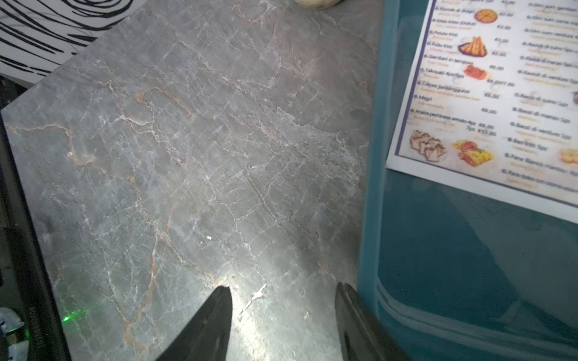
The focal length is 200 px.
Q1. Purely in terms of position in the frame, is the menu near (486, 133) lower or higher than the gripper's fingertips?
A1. higher

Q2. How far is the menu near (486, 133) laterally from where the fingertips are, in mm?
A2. right 156 mm

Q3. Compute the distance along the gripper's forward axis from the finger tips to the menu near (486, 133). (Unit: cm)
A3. 9.3 cm

